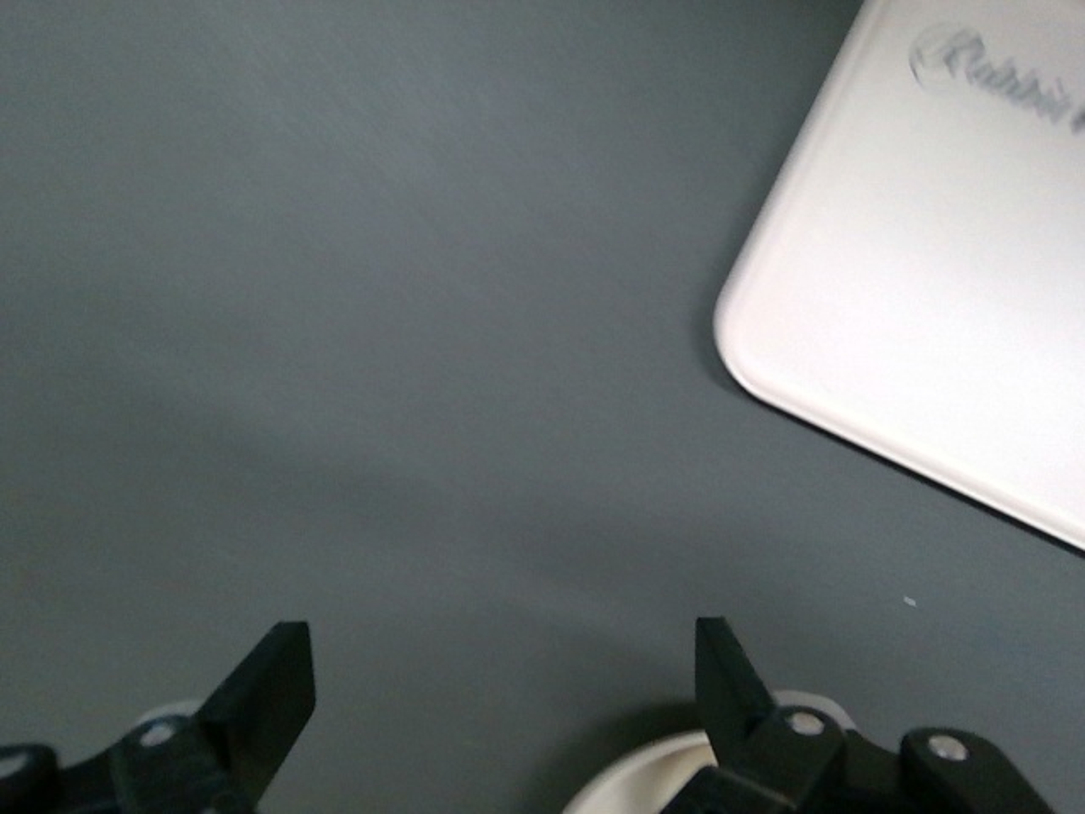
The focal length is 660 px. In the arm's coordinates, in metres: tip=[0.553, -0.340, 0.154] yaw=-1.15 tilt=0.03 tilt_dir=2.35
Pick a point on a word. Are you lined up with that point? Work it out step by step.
Word: at (999, 77)
Spot straight below the gripper: (537, 508)
Offset right in the image: about 0.208 m
Offset up in the image: about 0.194 m
Image right, in the arm's axes = (cos(yaw), sin(yaw)) = (cos(-1.15), sin(-1.15)) = (0.408, -0.913)
Image up, in the arm's axes = (-sin(yaw), cos(yaw)) = (0.913, 0.408)
Move = offset right * image right + offset up * image up = 0.208 * (0.408, -0.913) + 0.194 * (0.913, 0.408) = (0.262, -0.111) m
New position = tip + move = (0.553, -0.340) + (0.262, -0.111) = (0.815, -0.451) m
Length of the move = sqrt(0.262^2 + (-0.111)^2) = 0.285 m
Lined up (within 0.02 m)? 0.285 >= 0.02, so no
